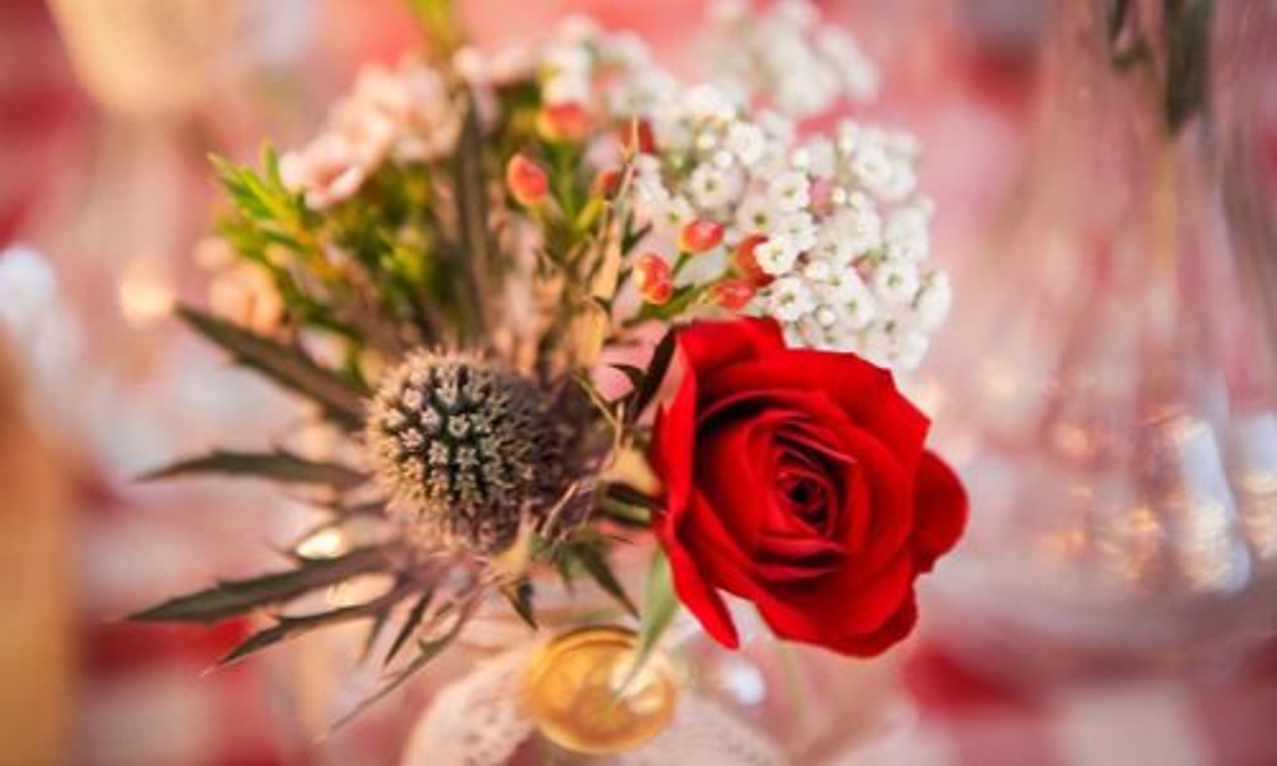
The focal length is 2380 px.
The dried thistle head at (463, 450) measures 3.0 cm across.
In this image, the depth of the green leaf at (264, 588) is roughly 37.9 cm.
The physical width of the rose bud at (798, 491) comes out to 5.6 cm.
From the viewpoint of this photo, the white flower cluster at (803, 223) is 35.6 cm away.
